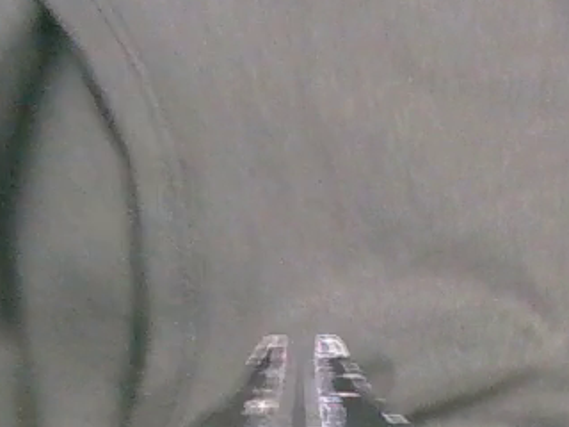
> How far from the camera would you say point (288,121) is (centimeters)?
It's about 20.4 cm away.
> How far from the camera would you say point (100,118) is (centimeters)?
It's about 18.3 cm away.
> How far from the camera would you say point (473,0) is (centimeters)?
It's about 22.5 cm away.
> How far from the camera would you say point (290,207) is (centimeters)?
It's about 20.4 cm away.
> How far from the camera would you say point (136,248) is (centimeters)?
It's about 18.9 cm away.
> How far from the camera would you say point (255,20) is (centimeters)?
It's about 20.0 cm away.
